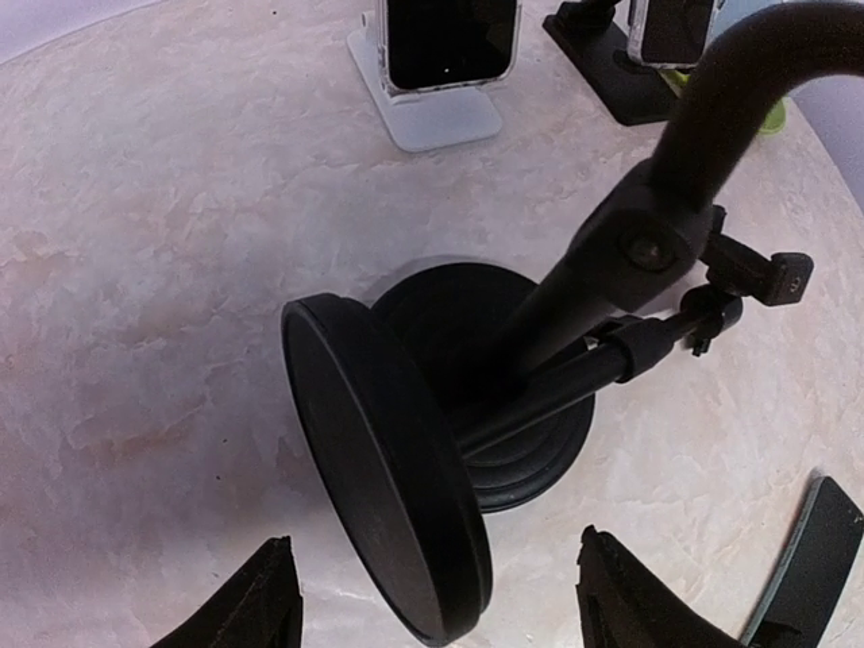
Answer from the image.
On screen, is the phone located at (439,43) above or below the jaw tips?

In the camera image, the phone located at (439,43) is above the jaw tips.

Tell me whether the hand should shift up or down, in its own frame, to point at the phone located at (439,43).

For pointing at the phone located at (439,43), the required vertical shift in the gripper's frame is up.

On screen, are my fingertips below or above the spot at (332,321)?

In the image, the fingertips are below the spot at (332,321).

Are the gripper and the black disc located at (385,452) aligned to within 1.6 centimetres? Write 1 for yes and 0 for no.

0

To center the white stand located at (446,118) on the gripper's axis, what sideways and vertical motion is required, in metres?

The gripper should go 0.007 metres right and 0.081 metres up.

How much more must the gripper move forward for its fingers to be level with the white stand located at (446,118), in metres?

Still 0.218 metres.

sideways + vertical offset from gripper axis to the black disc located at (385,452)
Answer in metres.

To center the black disc located at (385,452) on the tool axis, the gripper moves 0.011 metres left and 0.025 metres up.

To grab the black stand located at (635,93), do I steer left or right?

Right, as far as I can tell.

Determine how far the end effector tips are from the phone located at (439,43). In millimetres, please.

Something like 219 millimetres.

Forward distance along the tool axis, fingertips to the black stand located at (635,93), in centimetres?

Still 27.4 centimetres.

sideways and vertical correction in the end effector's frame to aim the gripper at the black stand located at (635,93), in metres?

To line the gripper up with the black stand located at (635,93) in its own frame, it should move 0.145 metres right and 0.107 metres up.

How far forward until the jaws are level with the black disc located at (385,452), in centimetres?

Around 0.8 centimetres forward.

